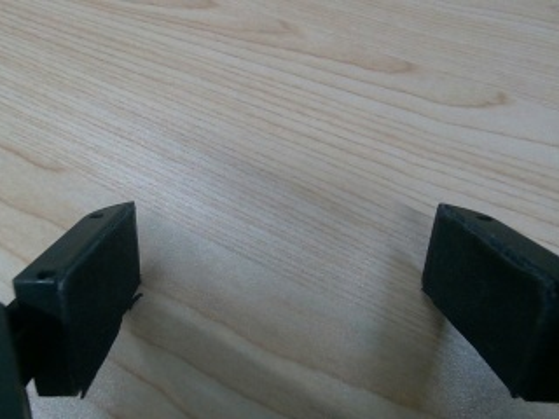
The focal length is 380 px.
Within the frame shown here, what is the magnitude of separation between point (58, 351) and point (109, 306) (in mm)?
15

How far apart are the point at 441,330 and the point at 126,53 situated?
14.0cm

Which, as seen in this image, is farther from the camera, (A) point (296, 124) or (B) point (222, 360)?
(A) point (296, 124)

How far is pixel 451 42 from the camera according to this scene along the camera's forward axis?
0.153 m

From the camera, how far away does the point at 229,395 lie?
0.090m

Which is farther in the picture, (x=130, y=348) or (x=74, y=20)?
(x=74, y=20)

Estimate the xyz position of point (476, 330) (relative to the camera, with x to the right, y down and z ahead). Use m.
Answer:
(0.038, 0.024, 0.078)

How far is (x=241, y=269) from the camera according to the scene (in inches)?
4.11

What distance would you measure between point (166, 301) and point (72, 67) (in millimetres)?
98

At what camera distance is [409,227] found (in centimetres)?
11.4

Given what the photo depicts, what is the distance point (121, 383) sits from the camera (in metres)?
0.089

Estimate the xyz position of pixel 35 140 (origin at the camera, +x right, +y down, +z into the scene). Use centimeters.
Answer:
(-8.1, -2.3, 11.9)

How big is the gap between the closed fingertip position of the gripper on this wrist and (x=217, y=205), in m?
0.019

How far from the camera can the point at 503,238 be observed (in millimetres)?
75

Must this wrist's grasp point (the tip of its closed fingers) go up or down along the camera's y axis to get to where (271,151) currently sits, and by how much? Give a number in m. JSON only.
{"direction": "up", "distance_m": 0.025}

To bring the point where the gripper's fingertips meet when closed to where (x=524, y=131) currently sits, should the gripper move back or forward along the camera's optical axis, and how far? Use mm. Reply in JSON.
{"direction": "forward", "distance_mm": 21}

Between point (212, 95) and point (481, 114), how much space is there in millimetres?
93

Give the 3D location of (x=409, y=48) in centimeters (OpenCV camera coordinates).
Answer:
(4.9, -6.2, 15.0)

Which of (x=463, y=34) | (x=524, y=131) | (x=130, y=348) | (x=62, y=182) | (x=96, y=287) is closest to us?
(x=96, y=287)

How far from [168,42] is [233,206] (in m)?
0.077

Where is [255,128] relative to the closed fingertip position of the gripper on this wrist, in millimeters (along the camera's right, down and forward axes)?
(-6, -34, 14)

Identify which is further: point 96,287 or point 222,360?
point 222,360

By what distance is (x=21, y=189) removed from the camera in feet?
0.362

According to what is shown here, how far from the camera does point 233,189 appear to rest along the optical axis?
0.116m

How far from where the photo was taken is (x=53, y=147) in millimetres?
118

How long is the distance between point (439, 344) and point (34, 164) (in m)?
0.129

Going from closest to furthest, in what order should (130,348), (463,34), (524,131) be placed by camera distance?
(130,348) < (524,131) < (463,34)
